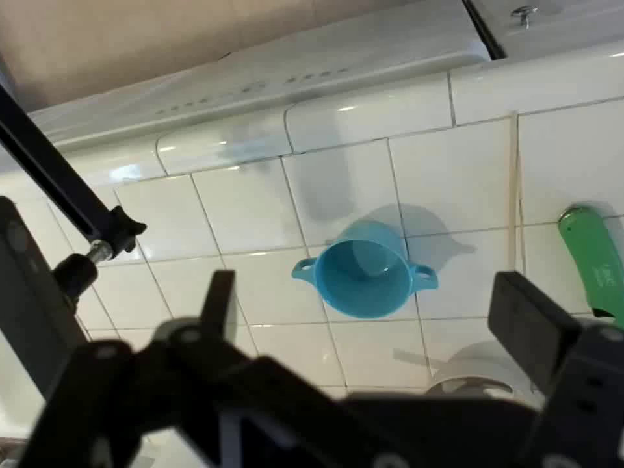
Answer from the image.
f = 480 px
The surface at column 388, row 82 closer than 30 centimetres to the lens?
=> no
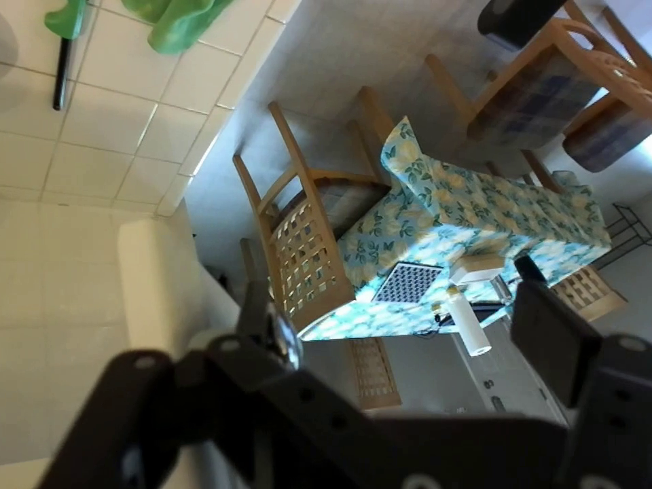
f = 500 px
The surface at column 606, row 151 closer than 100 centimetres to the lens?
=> no
